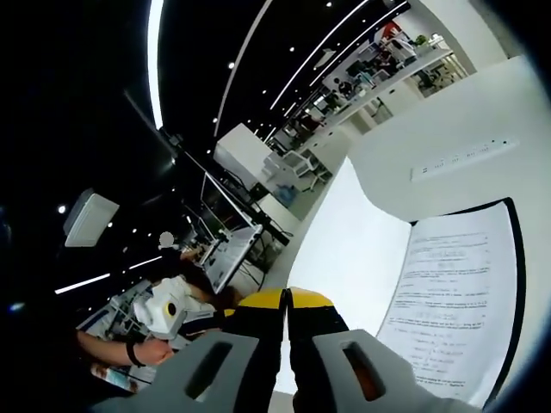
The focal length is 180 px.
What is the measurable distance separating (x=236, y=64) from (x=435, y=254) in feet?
11.14

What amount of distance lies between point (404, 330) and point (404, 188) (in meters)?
0.31

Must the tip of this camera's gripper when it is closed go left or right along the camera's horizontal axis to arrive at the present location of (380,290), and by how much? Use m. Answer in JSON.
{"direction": "right", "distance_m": 0.117}

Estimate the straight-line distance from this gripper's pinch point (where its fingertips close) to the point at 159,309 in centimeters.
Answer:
23.3

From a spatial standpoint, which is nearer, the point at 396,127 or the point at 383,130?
the point at 396,127

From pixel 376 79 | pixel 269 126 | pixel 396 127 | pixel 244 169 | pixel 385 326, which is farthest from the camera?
pixel 269 126

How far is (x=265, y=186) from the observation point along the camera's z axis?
438.8 centimetres

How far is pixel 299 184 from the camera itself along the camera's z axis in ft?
12.56

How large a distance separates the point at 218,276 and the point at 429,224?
0.59m

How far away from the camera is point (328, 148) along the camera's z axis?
2660 mm

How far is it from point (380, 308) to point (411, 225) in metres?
0.16

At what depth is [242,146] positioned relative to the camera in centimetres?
449.5

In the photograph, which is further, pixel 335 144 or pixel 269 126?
pixel 269 126

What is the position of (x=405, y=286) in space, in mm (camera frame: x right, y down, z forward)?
(163, 101, 187)

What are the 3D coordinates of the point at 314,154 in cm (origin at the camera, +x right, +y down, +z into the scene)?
(54.4, -95.4, 297.8)

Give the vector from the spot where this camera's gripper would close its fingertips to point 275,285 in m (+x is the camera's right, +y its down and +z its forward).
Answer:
(-0.024, 0.156, 0.371)

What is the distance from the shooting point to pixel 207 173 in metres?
0.53

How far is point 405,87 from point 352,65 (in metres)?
3.74

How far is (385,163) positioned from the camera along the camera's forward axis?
0.50m

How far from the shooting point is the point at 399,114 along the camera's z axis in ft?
2.17

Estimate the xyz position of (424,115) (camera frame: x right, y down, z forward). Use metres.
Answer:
(0.526, -0.351, 0.450)

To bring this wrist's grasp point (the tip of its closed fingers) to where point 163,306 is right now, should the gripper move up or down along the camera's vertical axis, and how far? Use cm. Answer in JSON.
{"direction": "down", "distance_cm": 9.2}

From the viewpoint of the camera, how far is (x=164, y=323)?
19.8 cm

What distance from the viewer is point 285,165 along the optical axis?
3.66m

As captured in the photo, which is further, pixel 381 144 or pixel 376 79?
pixel 376 79

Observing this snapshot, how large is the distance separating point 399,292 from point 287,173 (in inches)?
146.02

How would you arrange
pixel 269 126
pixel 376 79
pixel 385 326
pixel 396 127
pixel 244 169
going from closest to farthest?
1. pixel 385 326
2. pixel 396 127
3. pixel 376 79
4. pixel 244 169
5. pixel 269 126
